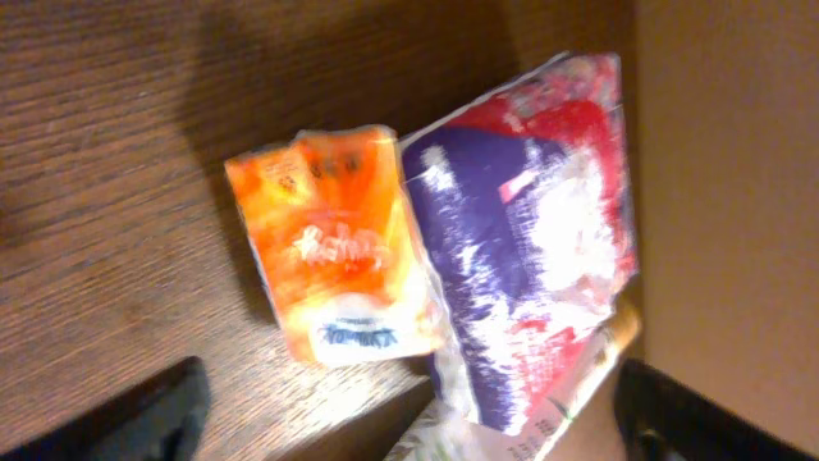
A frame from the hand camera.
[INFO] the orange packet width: 5.3 cm
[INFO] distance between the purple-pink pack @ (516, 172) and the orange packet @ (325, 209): 6.8 cm
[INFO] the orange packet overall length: 8.2 cm
